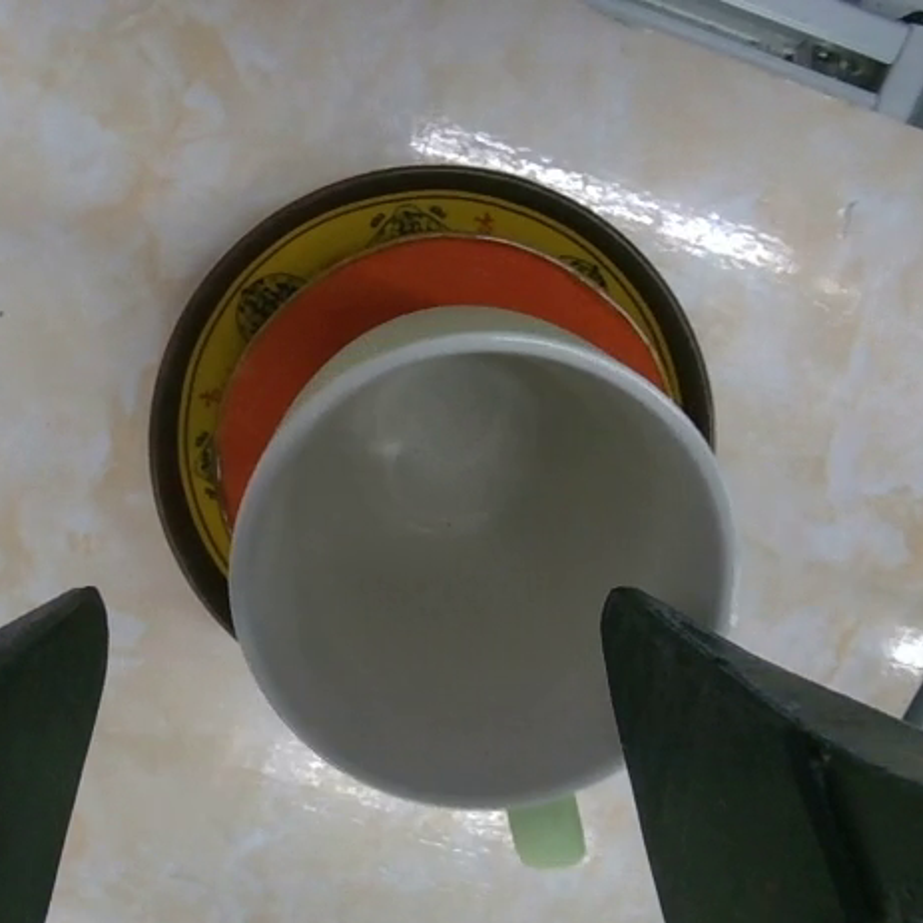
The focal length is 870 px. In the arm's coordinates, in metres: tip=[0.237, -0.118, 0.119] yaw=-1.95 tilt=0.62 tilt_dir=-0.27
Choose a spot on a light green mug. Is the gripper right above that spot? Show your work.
Light green mug: at (415, 636)
Spot straight below the gripper: (364, 562)
Offset right in the image ≈ 0.010 m
Offset up in the image ≈ -0.014 m
Image right, in the arm's axes = (cos(yaw), sin(yaw)) = (cos(-1.95), sin(-1.95)) = (-0.370, -0.929)
Image up, in the arm's axes = (-sin(yaw), cos(yaw)) = (0.929, -0.370)
Move = offset right × image right + offset up × image up = 0.010 × (-0.370, -0.929) + (-0.014) × (0.929, -0.370) = (-0.017, -0.004) m
New position = tip + move = (0.237, -0.118) + (-0.017, -0.004) = (0.220, -0.122) m
Length of the move = √((-0.017)² + (-0.004)²) = 0.017 m
Lined up (within 0.02 m)? 0.017 < 0.02, so yes
